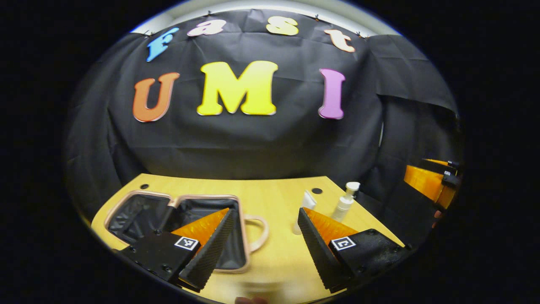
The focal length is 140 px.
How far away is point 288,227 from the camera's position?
34.7 centimetres

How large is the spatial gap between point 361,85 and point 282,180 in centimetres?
78.4

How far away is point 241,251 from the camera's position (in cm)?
21.2

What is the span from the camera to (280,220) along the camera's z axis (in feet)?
1.246

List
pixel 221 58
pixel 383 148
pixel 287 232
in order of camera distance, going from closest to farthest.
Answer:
pixel 287 232 < pixel 221 58 < pixel 383 148

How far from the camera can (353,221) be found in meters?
0.353

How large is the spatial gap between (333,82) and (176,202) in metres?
0.881

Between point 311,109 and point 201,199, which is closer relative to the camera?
point 201,199

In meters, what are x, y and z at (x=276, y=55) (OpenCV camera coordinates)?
(0.038, -0.531, 0.476)

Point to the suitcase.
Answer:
(139,198)

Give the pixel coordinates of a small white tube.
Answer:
(307, 202)

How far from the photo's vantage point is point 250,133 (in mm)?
566

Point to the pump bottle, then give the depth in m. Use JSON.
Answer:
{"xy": [345, 202], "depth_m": 0.299}

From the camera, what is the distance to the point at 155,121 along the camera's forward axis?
47.2cm

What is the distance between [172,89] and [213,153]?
428mm

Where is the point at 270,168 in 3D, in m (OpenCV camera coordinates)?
(0.008, 0.076, 0.640)

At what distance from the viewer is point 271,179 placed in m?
0.657

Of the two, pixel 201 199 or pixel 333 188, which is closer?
pixel 201 199

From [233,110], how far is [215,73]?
22.7 centimetres

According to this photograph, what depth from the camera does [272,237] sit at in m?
0.308
